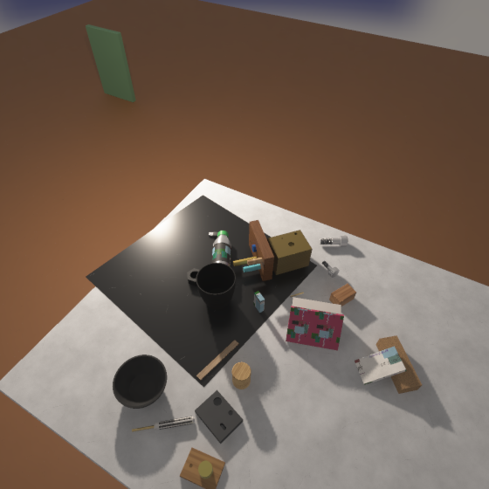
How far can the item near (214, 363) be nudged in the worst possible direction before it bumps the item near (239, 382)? about 4 cm
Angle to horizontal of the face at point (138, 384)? about 0 deg
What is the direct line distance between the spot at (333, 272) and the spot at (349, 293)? about 8 cm
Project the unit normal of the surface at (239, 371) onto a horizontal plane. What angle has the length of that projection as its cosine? about 90 deg
